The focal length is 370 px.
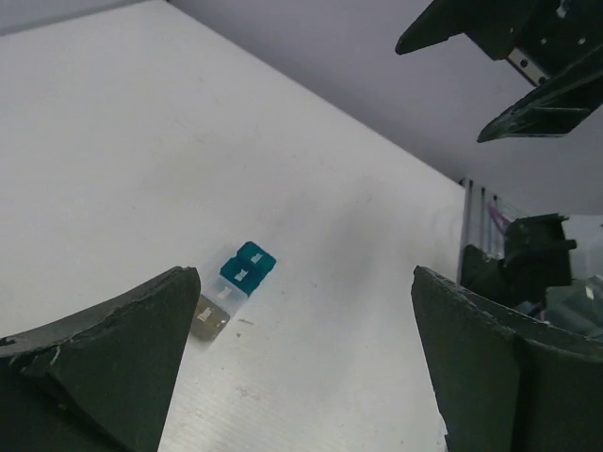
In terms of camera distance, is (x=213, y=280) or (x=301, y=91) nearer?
(x=213, y=280)

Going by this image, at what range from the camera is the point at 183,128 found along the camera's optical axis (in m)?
0.508

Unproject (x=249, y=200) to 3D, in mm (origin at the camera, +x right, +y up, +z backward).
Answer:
(-68, 38, -474)

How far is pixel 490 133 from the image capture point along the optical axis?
9.41 inches

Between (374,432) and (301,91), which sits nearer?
(374,432)

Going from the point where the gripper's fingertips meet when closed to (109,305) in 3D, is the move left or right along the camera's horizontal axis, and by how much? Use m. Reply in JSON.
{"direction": "left", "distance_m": 0.052}

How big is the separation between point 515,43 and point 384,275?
296mm

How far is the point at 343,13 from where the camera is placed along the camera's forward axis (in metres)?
0.652

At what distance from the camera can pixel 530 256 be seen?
16.78 inches

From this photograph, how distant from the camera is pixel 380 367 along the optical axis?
399 mm

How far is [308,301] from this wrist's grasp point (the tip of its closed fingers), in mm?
273

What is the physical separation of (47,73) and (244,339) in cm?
42.6

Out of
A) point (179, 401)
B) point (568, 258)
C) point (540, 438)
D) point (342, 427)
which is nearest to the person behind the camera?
point (540, 438)

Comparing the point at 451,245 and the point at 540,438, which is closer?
the point at 540,438

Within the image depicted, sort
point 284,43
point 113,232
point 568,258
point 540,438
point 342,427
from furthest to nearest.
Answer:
point 284,43 > point 568,258 > point 113,232 > point 342,427 > point 540,438

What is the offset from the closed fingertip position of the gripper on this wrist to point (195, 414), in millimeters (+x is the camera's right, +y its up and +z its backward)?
(-88, -135, -153)

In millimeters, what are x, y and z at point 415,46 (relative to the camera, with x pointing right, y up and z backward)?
(87, 140, -281)

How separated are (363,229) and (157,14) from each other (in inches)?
21.44

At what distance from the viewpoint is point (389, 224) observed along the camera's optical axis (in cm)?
55.5

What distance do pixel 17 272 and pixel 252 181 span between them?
275 mm

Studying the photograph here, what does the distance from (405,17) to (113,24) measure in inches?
19.13

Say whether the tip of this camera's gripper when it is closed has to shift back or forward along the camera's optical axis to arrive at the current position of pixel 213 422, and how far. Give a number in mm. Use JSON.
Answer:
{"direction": "forward", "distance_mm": 155}

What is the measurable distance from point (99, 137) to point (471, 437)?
1.573ft

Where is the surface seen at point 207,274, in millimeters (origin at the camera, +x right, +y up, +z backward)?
(-98, -47, -386)

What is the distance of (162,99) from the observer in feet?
1.734

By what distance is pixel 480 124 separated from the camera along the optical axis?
0.687 metres

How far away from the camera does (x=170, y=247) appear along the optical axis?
388mm
